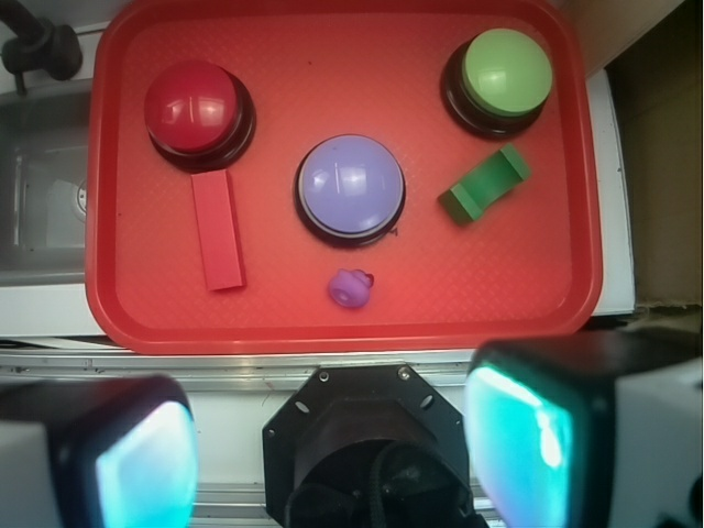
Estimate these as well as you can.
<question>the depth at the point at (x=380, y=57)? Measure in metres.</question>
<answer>0.322m</answer>
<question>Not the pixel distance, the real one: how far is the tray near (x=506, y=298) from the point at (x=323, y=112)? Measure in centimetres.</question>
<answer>22.8cm</answer>
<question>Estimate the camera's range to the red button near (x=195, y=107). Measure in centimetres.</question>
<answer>27.5cm</answer>
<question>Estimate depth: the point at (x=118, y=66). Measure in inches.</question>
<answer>12.3in</answer>
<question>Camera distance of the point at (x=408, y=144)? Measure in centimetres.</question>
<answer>31.6cm</answer>
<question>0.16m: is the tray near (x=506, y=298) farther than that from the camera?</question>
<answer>Yes</answer>
